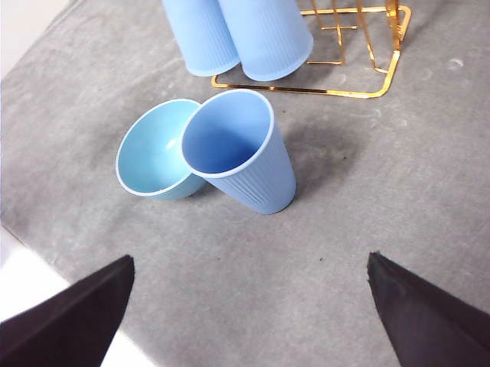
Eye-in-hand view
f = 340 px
### Give the horizontal offset in the image from the fingertips to the cup at <232, 147>. Measure in cm.
Left 1.8 cm

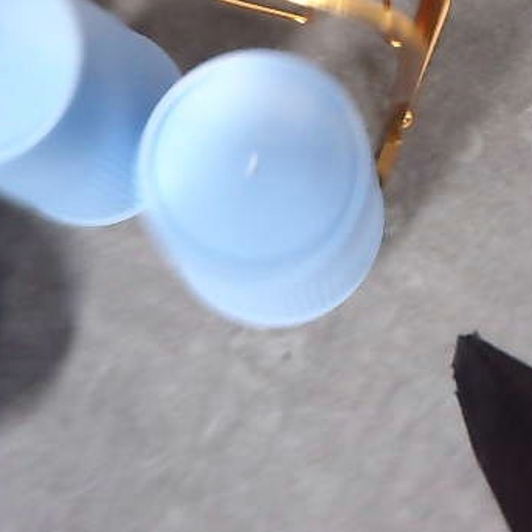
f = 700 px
### Give the horizontal offset in the image from the fingertips to the cup at <261, 186>. Measure in cm.
Right 1.5 cm

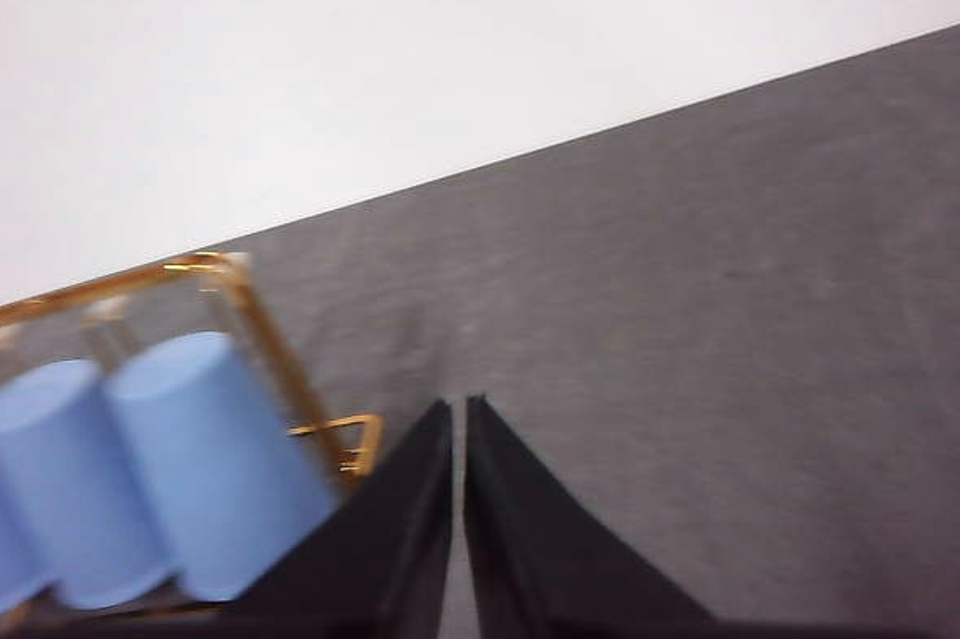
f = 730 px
### Give the horizontal offset in the image from the fingertips to the cup at <235, 489>. Measure in cm.
Left 10.0 cm

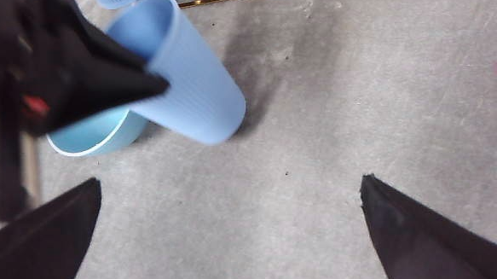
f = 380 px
### Give the horizontal offset in the image from the fingertips to the cup at <202, 104>. Measure in cm.
Left 2.1 cm

